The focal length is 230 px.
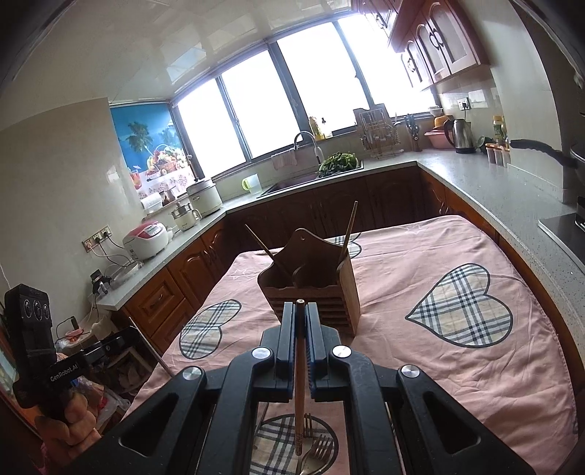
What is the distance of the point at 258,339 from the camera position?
17.06 inches

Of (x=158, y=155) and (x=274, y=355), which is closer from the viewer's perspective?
(x=274, y=355)

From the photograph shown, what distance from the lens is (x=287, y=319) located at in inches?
4.09

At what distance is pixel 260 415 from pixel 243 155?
2378 mm

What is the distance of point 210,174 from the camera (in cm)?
242.7

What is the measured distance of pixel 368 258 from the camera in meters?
0.561

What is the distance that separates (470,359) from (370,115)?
172.0 cm

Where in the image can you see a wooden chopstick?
[299,383]

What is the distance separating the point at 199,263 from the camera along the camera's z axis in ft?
4.563

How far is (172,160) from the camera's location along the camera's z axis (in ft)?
6.683

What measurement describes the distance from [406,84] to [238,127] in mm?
1714

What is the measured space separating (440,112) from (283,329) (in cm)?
217.5

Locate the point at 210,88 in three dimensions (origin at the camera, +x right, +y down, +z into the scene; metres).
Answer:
(-0.965, -1.801, 1.882)

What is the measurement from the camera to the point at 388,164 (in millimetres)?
1258

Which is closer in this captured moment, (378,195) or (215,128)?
(378,195)

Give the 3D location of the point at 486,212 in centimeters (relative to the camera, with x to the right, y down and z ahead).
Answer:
(50.6, -10.3, 43.8)

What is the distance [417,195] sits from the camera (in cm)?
126.1

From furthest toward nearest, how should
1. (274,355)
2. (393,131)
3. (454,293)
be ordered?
1. (393,131)
2. (454,293)
3. (274,355)
